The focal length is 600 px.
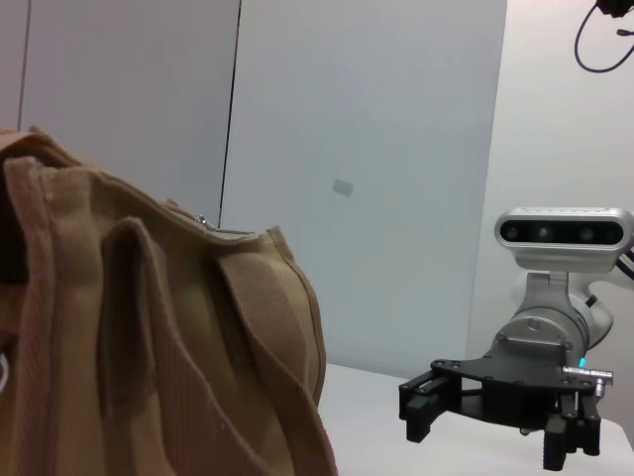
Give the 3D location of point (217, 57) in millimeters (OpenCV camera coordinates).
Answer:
(-154, -304, 1002)

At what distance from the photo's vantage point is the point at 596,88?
171.2cm

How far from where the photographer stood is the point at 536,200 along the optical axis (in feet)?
5.829

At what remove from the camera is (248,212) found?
3.501 ft

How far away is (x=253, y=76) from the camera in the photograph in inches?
41.42

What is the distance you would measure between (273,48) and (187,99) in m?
0.199

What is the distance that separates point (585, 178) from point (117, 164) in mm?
1399

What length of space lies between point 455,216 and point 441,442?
1.236 feet

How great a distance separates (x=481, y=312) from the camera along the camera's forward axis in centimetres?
174.7

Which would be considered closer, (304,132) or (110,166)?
(110,166)

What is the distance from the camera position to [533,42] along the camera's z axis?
1.764 metres

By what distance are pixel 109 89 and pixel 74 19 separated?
0.331 ft

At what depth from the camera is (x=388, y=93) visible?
96.7 cm

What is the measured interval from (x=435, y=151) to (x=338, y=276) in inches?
10.13

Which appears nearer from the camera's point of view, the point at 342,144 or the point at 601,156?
the point at 342,144

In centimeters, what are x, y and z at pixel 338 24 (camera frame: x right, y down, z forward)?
(4.5, -35.3, 99.0)

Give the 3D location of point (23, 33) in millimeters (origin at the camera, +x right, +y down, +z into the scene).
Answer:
(-277, -200, 588)

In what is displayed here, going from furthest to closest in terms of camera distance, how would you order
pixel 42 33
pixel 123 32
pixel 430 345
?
pixel 430 345
pixel 123 32
pixel 42 33

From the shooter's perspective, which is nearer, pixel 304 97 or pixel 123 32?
pixel 123 32

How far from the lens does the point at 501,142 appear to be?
1.809 meters

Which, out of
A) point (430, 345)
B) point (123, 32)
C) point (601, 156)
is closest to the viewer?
point (123, 32)

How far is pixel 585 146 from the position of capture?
172.2 cm

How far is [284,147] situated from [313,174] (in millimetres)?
71
